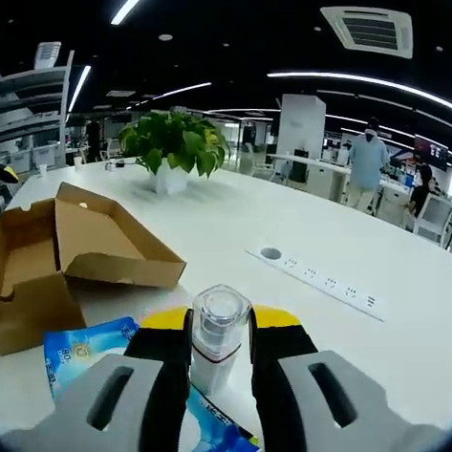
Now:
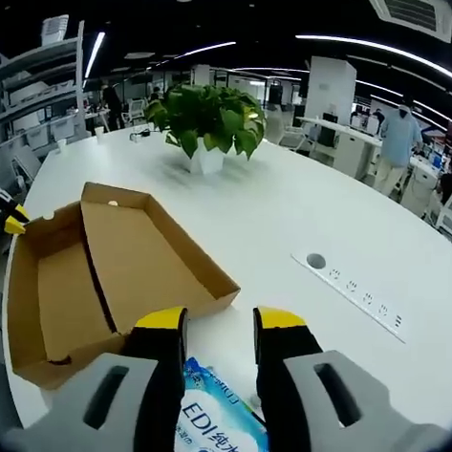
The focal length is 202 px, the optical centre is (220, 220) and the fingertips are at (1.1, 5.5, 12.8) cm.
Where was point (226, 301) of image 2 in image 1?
[172, 273]
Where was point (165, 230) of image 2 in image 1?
[127, 228]
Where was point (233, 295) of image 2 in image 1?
[180, 269]
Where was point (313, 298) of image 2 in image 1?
[267, 282]
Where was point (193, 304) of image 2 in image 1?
[142, 279]
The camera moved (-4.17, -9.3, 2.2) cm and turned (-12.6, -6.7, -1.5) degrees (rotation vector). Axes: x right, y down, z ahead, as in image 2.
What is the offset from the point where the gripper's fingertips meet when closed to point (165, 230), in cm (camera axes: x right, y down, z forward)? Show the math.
Match in image 1: (127, 228)
Lens distortion: small
With the camera's turn undone = (127, 228) rotated by (12.6, 6.7, 1.5) degrees = (153, 182)
Disparity in y = 182 - 230 = -48 px
Pixels from centre = 182 - 220 = -38 px
Depth = (focal length · move down - pixels from centre · move ahead) / disparity = (202 · (-9.3) - (-38) · 2.2) / (-48) = (-1878.6 - (-83.6)) / (-48) = -1795 / (-48) = 37.4 cm
Right of the camera ≈ -10.4 cm
Down from the camera ≈ 2.0 cm
From the fingertips = (right, down, depth) - fingertips = (-10.4, 2.0, 37.4) - (1.1, 5.5, 12.8) = (-11.5, -3.5, 24.6) cm
Between the fingers? no
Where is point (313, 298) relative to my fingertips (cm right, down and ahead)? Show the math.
Match in image 1: (267, 282)
Lens distortion: too large to triangulate
Depth ≈ 28.3 cm
Right of the camera ≈ 15.1 cm
Down from the camera ≈ 12.7 cm
From the fingertips = (right, down, depth) - fingertips = (15.1, 12.7, 28.3) - (1.1, 5.5, 12.8) = (14.0, 7.2, 15.5) cm
Between the fingers? no
